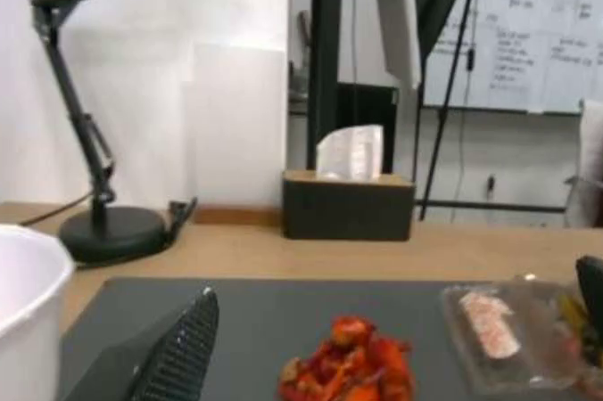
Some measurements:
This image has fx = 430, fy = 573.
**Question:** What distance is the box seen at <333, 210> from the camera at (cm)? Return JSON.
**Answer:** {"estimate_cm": 73.7}

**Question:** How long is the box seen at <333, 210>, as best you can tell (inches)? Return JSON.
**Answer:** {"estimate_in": 8.9}

